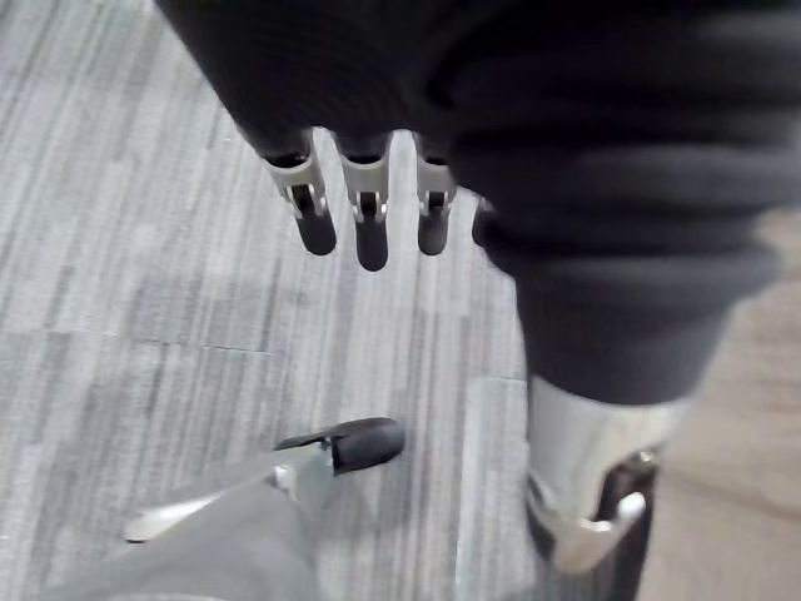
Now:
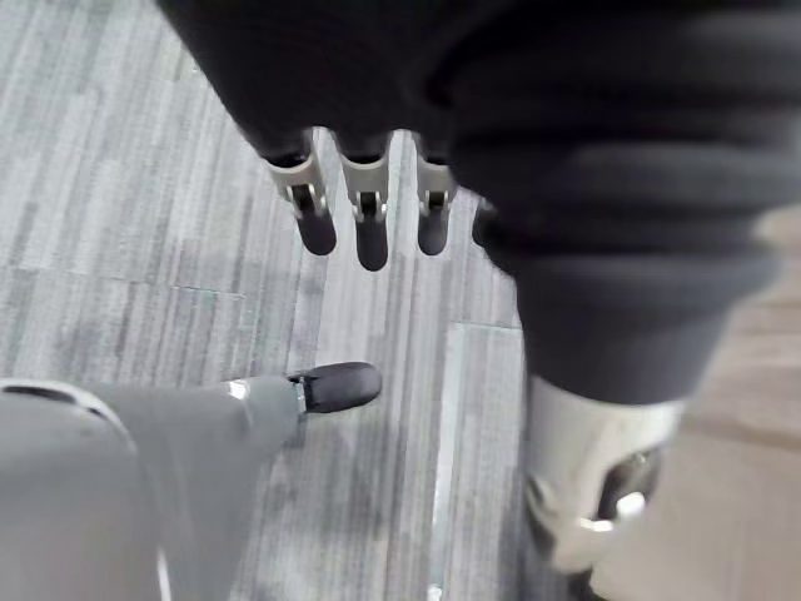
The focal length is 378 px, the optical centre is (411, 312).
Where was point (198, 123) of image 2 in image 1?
[230, 189]
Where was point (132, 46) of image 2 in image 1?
[167, 116]
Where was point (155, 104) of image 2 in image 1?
[190, 171]
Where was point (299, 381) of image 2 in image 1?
[326, 440]
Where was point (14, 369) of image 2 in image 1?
[45, 433]
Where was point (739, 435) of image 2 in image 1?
[762, 507]
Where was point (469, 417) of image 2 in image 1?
[490, 472]
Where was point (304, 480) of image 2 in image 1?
[329, 540]
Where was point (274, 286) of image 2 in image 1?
[300, 344]
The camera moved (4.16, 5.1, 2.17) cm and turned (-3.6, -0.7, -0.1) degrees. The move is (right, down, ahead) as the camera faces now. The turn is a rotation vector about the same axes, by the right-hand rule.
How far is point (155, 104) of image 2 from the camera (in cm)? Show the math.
Match in image 1: (190, 171)
Lens distortion: small
Corrected for the turn = (190, 171) rotated by (3.6, 0.7, 0.1) degrees = (191, 144)
Shift in y = 144 - 104 = 40 px
Pixels from centre = 144 - 312 = -168 px
Depth = (focal length · move down - pixels from centre · move ahead) / shift = (378 · 5.1 - (-168) · 2.17) / 40 = (1927.8 - (-364.56)) / 40 = 2292.36 / 40 = 57.3 cm
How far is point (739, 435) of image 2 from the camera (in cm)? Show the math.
Match in image 1: (762, 507)
Lens distortion: small
Corrected for the turn = (762, 507) rotated by (3.6, 0.7, 0.1) degrees = (760, 480)
Shift in y = 480 - 435 = 45 px
Pixels from centre = 480 - 312 = 168 px
Depth = (focal length · move down - pixels from centre · move ahead) / shift = (378 · 5.1 - 168 · 2.17) / 45 = (1927.8 - 364.56) / 45 = 1563.24 / 45 = 34.7 cm
